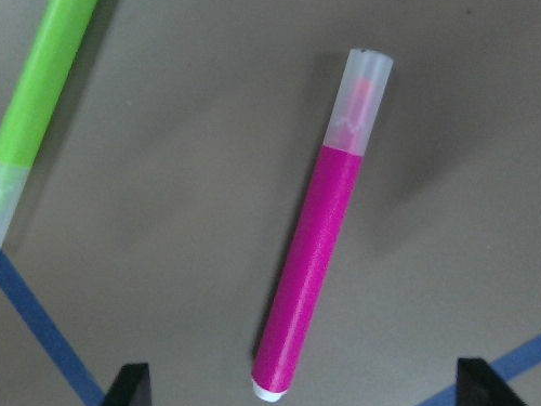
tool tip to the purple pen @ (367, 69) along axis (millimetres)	24
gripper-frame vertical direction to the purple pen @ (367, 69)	up
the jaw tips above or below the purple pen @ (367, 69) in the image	below
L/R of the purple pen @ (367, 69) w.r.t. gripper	right
